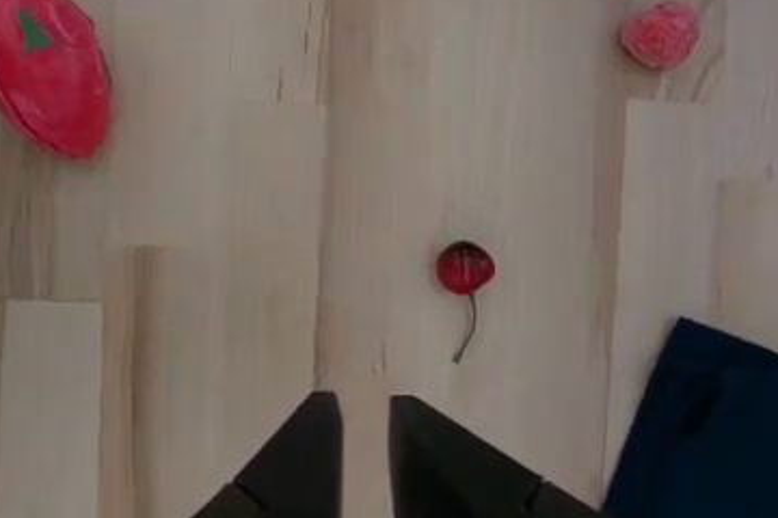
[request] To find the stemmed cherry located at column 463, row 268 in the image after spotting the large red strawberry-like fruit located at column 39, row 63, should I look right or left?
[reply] right
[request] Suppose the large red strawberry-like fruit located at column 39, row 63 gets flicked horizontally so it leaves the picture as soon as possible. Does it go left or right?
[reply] left
